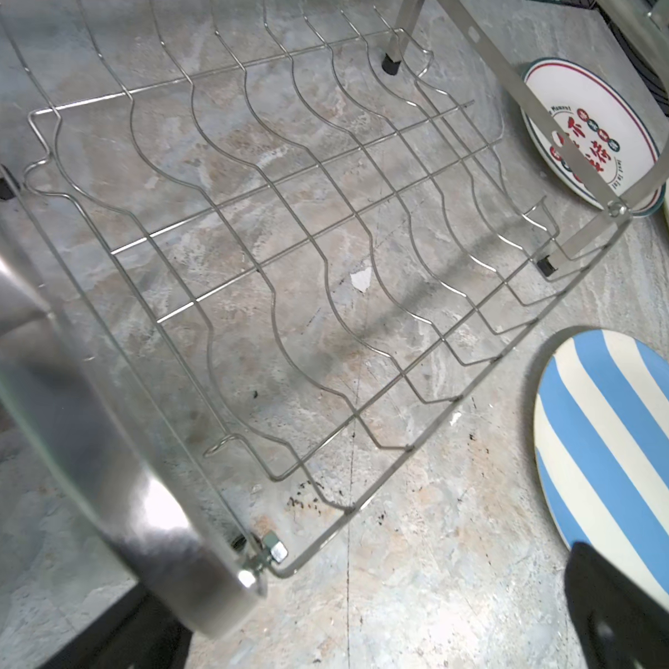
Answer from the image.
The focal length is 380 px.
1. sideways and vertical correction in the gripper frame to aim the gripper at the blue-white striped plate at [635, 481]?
0.199 metres right and 0.136 metres down
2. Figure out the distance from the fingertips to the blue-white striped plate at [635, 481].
0.287 metres
